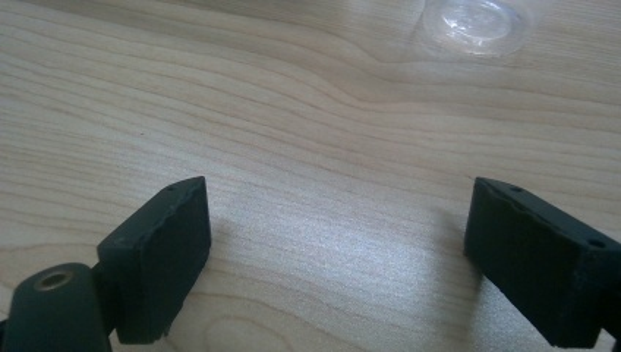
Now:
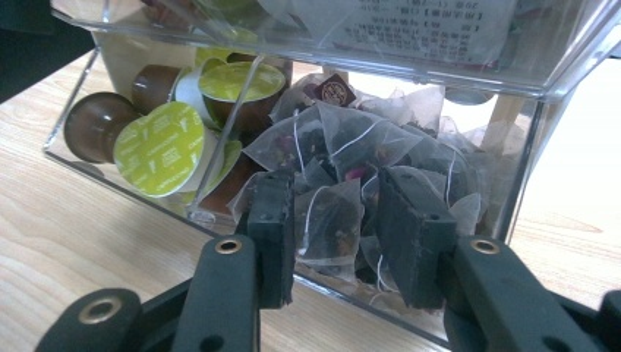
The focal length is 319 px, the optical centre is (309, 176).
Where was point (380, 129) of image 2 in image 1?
out of view
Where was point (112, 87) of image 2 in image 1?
out of view
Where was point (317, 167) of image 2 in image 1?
out of view
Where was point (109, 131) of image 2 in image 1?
out of view
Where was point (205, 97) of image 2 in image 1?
out of view
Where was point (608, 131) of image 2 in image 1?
out of view
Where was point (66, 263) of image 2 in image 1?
out of view
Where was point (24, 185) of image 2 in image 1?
out of view
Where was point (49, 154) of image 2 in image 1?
out of view
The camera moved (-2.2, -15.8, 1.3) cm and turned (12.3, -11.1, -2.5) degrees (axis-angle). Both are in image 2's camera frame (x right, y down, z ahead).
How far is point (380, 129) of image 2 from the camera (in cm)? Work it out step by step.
Same point in image 1: out of view, so can't triangulate
Depth by eye ≈ 16.3 cm
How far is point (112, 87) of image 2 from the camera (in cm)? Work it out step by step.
Same point in image 1: out of view, so can't triangulate
Depth by eye ≈ 23.3 cm
